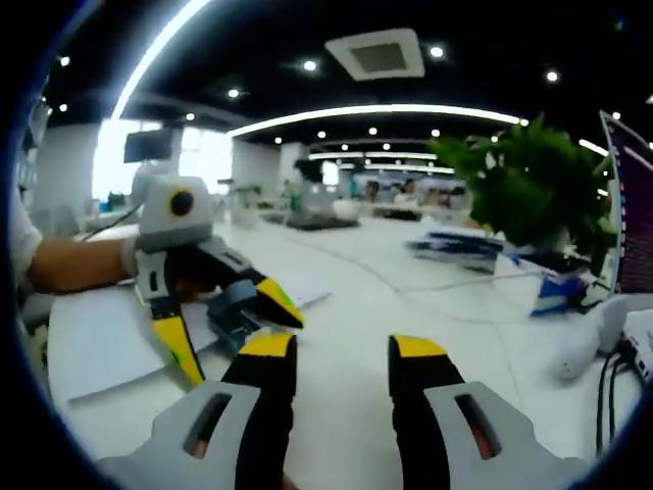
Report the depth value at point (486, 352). It's 0.129 m away.
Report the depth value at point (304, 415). It's 0.087 m away.
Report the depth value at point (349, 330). It's 0.176 m away.
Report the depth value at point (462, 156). It's 0.310 m away.
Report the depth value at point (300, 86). It's 3.057 m away.
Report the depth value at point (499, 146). It's 0.257 m away.
